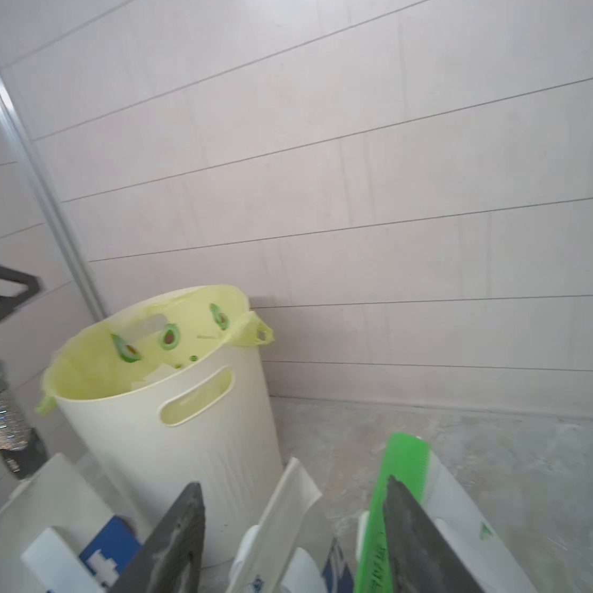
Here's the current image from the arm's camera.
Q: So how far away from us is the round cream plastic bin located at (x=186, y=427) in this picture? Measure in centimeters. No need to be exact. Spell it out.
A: thirty-nine centimetres
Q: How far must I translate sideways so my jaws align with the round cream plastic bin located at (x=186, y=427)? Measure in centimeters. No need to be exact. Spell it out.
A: left: twelve centimetres
